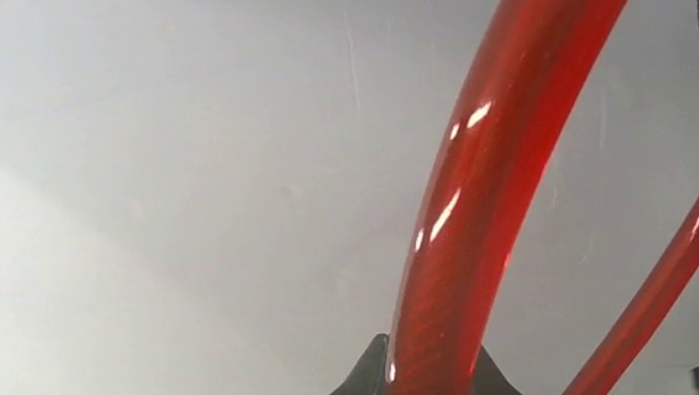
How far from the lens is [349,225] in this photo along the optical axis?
67.0cm

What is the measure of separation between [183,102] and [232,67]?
59 mm

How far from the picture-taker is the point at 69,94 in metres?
0.65

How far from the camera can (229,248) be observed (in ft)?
2.23

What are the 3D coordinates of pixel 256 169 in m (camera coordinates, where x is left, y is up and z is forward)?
(0.092, 0.026, 0.662)

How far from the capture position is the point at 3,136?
0.66 metres

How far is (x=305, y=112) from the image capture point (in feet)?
2.13

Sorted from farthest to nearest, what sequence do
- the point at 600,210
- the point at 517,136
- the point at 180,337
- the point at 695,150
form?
1. the point at 180,337
2. the point at 600,210
3. the point at 695,150
4. the point at 517,136

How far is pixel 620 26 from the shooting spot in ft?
2.03

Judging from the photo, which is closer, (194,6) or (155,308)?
(194,6)

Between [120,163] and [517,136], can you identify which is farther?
[120,163]

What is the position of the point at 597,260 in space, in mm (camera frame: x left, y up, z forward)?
(-274, -68, 669)

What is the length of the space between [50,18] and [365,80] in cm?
29.3

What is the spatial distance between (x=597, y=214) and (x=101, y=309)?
53.9 cm

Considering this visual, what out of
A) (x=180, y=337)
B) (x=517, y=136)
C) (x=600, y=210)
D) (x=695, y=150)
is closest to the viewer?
(x=517, y=136)

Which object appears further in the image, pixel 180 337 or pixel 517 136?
pixel 180 337

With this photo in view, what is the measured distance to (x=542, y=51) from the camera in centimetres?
7.0

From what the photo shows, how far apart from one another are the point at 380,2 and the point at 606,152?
27.6 centimetres

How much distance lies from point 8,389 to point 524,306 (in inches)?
22.52

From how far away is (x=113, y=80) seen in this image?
649mm

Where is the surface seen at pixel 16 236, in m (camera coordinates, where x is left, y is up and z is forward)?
(0.332, -0.042, 0.684)

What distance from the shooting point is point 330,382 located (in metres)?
0.71

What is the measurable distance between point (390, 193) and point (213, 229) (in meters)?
0.18
